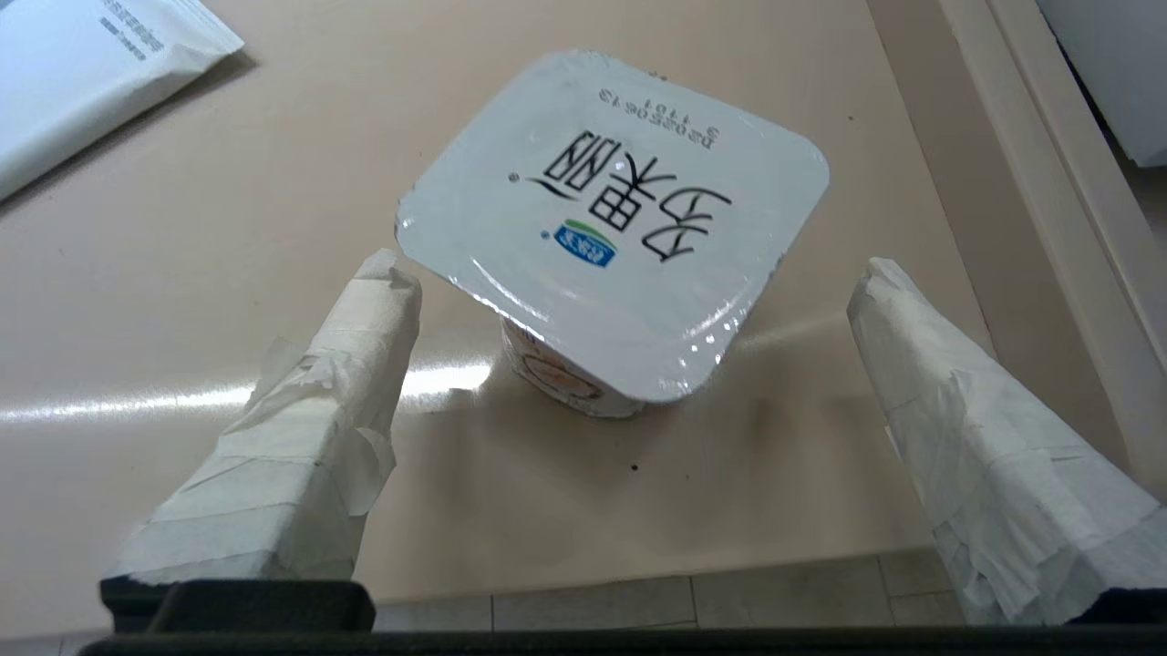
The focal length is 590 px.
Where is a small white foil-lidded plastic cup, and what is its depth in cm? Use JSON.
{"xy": [609, 206], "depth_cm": 10.4}
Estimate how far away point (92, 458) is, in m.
0.144
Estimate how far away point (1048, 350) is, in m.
0.147
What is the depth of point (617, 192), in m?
0.105
